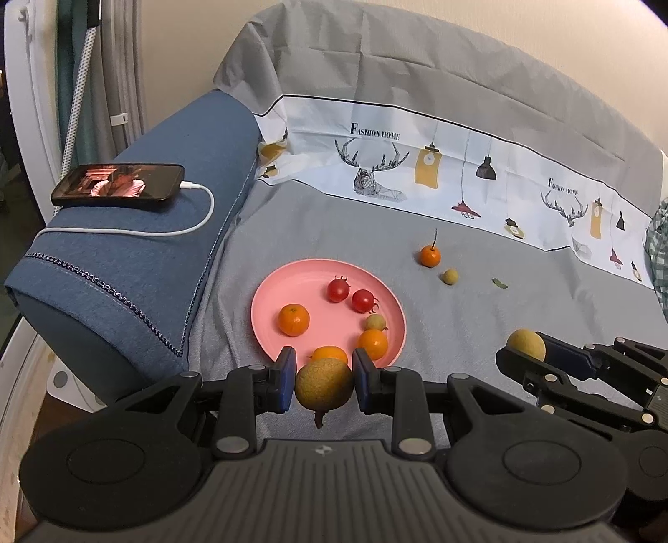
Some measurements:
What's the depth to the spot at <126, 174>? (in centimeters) Somewhere near 29.5 centimeters.
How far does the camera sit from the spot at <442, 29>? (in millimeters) Approximately 548 millimeters.
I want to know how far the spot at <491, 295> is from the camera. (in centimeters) Around 50.0 centimeters.
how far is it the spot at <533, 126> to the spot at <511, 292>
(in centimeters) 53.8 centimeters
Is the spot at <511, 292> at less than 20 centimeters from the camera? no
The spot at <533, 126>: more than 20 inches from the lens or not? yes
